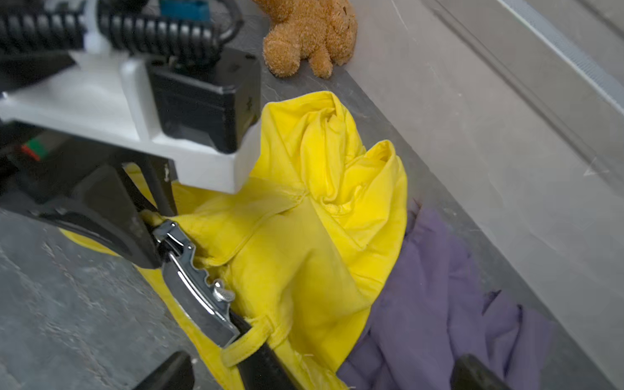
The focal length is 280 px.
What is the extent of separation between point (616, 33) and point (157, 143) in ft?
2.074

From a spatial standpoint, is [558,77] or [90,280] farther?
[558,77]

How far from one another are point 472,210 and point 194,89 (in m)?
0.653

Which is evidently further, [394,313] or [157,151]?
[394,313]

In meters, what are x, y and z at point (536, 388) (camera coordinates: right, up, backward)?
(0.311, -0.250, -0.362)

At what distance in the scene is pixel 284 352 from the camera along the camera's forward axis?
18.2 cm

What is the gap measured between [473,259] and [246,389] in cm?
49.9

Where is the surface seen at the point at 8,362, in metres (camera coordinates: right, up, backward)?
(-0.231, -0.120, -0.224)

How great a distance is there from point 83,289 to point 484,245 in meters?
0.642

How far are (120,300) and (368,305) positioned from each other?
24.0 centimetres

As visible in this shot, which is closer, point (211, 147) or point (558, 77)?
point (211, 147)

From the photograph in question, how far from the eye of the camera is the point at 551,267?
53.1cm

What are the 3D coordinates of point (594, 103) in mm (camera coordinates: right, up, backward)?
(466, 140, -441)

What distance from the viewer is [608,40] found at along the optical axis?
0.413 m

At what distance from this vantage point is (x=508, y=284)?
1.735 feet

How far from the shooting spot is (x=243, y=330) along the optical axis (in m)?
0.173

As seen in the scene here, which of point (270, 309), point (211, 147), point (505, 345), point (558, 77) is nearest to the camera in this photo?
point (211, 147)

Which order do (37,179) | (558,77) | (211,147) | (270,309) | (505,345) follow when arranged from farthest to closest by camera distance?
(558,77) > (505,345) > (270,309) > (37,179) > (211,147)

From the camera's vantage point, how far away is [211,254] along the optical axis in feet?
0.644

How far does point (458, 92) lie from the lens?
1.886 ft

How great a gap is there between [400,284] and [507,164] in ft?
1.178

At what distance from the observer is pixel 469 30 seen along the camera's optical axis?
1.758ft

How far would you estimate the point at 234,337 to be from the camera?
0.170 metres
